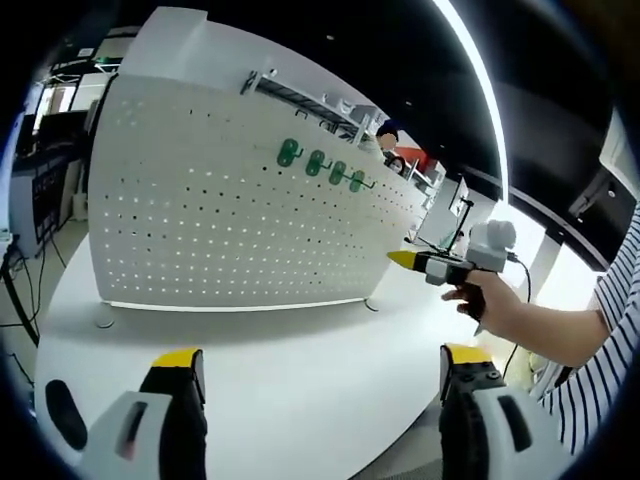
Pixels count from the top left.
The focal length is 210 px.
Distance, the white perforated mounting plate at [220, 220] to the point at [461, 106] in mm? 3347
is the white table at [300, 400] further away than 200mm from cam Yes
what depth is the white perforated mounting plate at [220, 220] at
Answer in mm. 291
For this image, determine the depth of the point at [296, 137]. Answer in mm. 283
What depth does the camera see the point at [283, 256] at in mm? 391
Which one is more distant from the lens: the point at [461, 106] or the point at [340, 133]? point at [340, 133]
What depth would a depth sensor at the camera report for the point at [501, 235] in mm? 206
